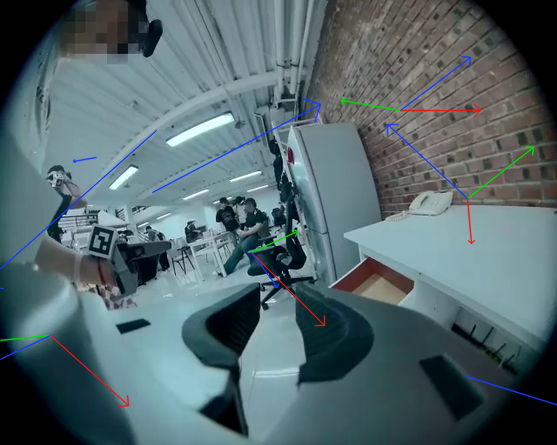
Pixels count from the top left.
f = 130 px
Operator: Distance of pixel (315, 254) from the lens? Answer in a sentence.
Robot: Relative to the camera, pixel (315, 254) sits at a depth of 1273 millimeters.
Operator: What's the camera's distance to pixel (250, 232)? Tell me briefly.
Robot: The range from the camera to pixel (250, 232) is 2278 millimeters.
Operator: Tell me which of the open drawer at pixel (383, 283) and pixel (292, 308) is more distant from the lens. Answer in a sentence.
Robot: Of the open drawer at pixel (383, 283) and pixel (292, 308), the more distant from the viewpoint is pixel (292, 308).
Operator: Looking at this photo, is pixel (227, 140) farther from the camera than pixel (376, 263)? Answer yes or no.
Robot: Yes.
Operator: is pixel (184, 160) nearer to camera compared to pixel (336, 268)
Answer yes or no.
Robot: No.
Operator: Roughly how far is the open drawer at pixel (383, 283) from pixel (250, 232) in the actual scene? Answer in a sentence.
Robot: The estimated distance from pixel (250, 232) to the open drawer at pixel (383, 283) is 2070 millimeters.
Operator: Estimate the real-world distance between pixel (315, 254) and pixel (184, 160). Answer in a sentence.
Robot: The direct distance between pixel (315, 254) and pixel (184, 160) works out to 3580 millimeters.
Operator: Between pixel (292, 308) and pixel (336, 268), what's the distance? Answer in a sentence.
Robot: The segment joining pixel (292, 308) and pixel (336, 268) has a length of 571 millimeters.
